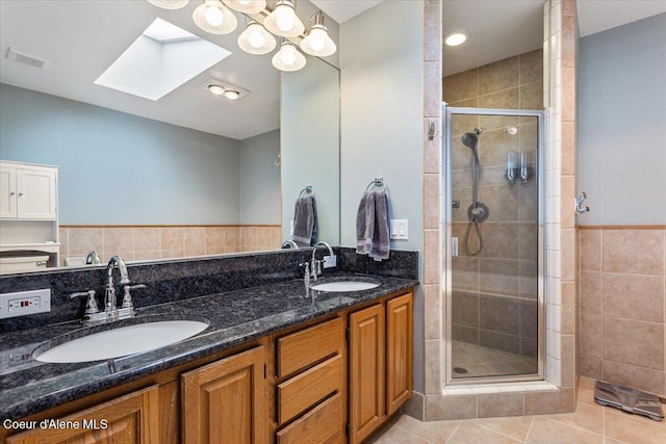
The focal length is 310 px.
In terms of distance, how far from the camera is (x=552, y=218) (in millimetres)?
1885

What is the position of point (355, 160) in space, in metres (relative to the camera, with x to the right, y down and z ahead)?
(0.15, -0.42, 2.11)

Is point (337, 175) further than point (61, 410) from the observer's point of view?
Yes

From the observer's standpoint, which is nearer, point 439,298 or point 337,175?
point 439,298

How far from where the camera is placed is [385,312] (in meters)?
1.58

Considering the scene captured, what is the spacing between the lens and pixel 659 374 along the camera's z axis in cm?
200

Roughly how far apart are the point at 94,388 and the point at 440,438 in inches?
65.8

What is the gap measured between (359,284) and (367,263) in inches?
8.1

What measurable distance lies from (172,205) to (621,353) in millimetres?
3002

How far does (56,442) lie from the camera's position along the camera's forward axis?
62 centimetres

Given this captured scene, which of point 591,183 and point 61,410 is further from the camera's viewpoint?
point 591,183

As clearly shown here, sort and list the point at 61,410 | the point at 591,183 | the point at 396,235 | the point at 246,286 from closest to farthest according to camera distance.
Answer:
the point at 61,410, the point at 246,286, the point at 396,235, the point at 591,183

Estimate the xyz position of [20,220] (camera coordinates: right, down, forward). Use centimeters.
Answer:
(-102, 0, 100)

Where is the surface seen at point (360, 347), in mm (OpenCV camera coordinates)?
(128, 585, 1425)

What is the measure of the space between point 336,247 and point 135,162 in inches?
51.2

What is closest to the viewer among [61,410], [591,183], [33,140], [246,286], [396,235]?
[61,410]

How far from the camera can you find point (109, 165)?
3.92 feet

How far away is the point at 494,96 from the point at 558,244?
57.9 inches

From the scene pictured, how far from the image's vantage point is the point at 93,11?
3.86 feet

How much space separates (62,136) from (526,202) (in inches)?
98.1

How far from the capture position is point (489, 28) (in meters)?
2.21

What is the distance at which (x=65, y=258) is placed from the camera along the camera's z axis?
1.09 meters

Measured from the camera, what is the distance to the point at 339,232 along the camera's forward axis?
2197mm
